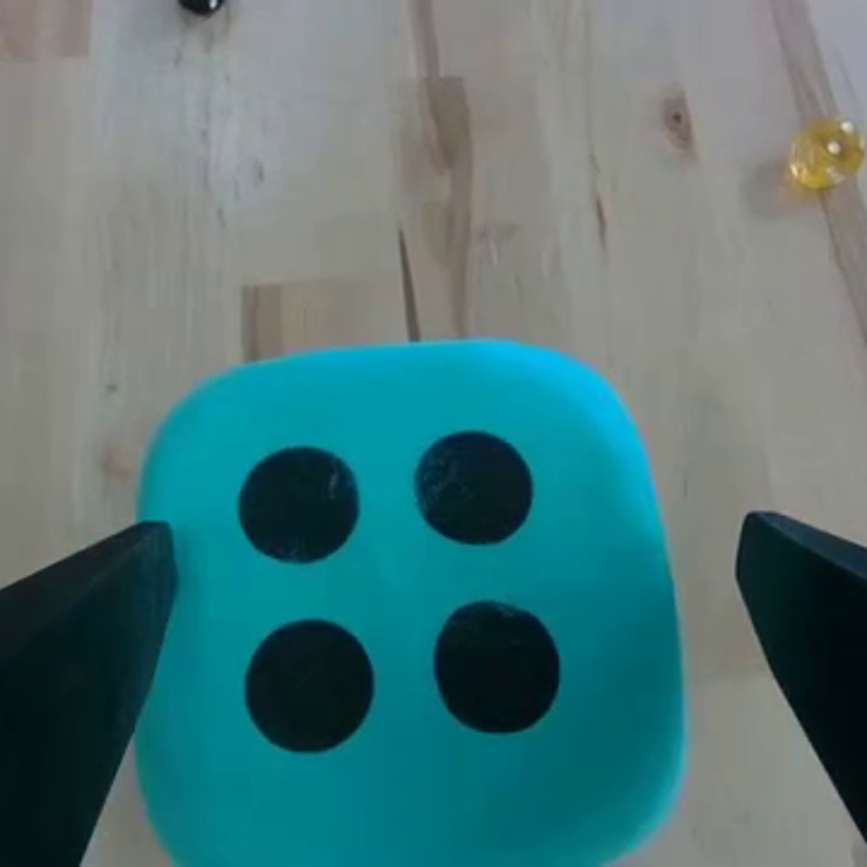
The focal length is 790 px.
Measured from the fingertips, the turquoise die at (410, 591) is 0.01 meters away.
